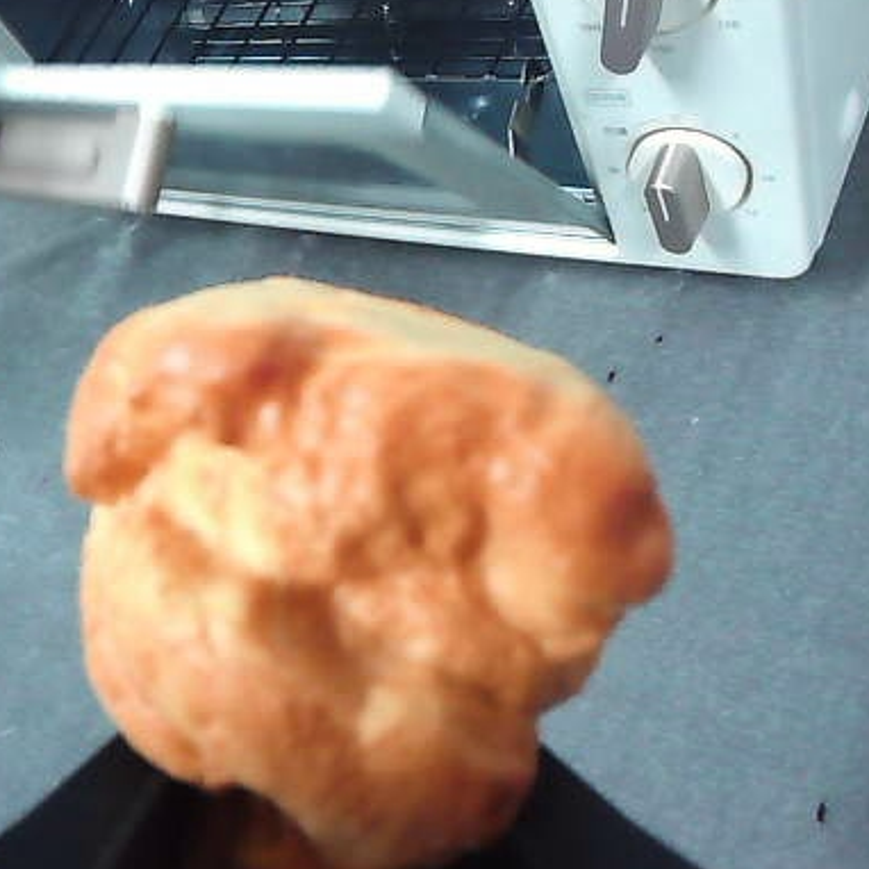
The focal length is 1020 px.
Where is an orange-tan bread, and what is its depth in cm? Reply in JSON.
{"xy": [356, 560], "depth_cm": 7.7}
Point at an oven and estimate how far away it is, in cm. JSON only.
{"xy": [799, 71], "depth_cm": 27.2}
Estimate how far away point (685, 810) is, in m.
0.30
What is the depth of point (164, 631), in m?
0.08
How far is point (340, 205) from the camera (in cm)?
43.9
